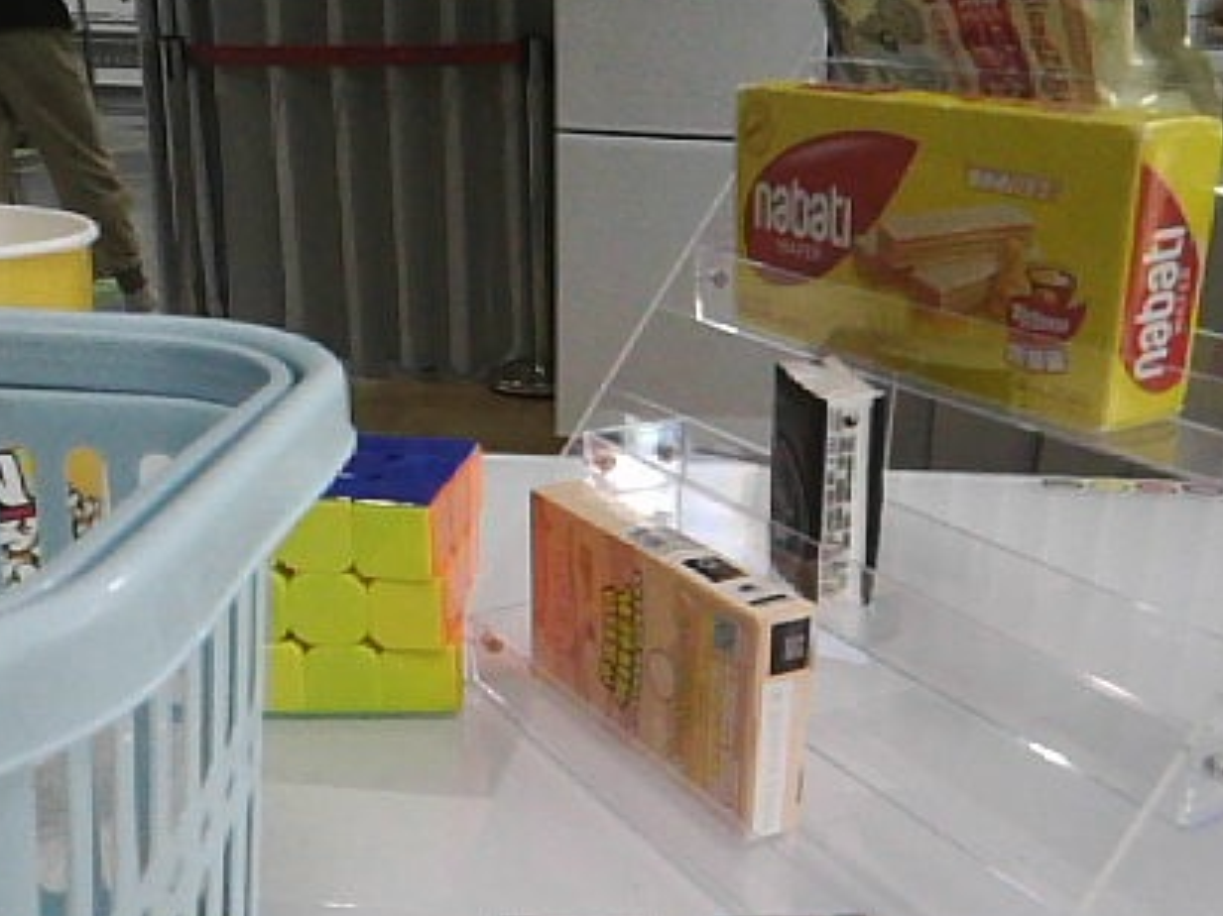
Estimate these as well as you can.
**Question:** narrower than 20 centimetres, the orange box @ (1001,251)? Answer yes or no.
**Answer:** yes

